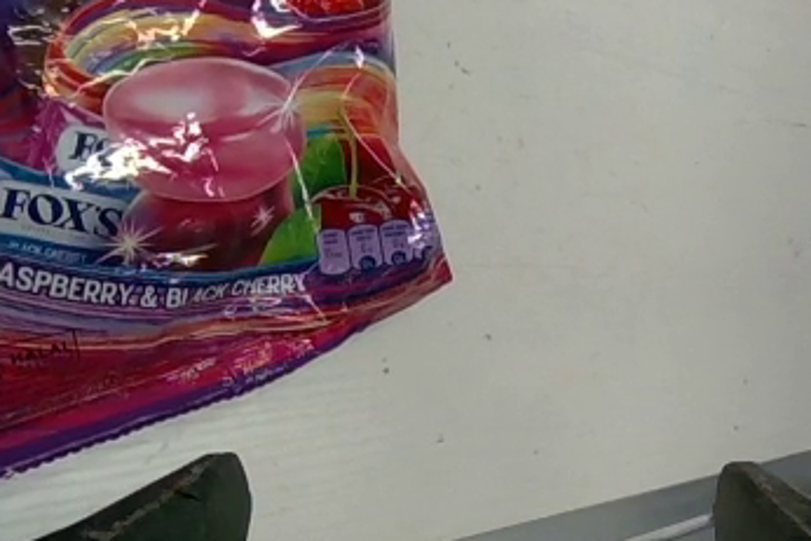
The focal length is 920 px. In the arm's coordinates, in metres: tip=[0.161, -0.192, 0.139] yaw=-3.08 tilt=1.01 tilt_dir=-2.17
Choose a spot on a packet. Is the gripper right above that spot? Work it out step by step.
Packet: at (118, 5)
Spot straight below the gripper: (193, 398)
Gap right in the picture ≈ -0.019 m
Gap up in the picture ≈ 0.086 m
Picture right, in the arm's axes = (cos(yaw), sin(yaw)) = (cos(-3.08), sin(-3.08)) = (-0.998, -0.062)
Picture up, in the arm's axes = (-sin(yaw), cos(yaw)) = (0.062, -0.998)
Move = gap right * picture right + gap up * picture up = -0.019 * (-0.998, -0.062) + 0.086 * (0.062, -0.998) = (0.024, -0.085) m
Target = tip + move = (0.161, -0.192) + (0.024, -0.085) = (0.185, -0.277) m
Length of the move = sqrt(0.024^2 + (-0.085)^2) = 0.088 m
Lined up (within 0.02 m)? 0.088 >= 0.02, so no
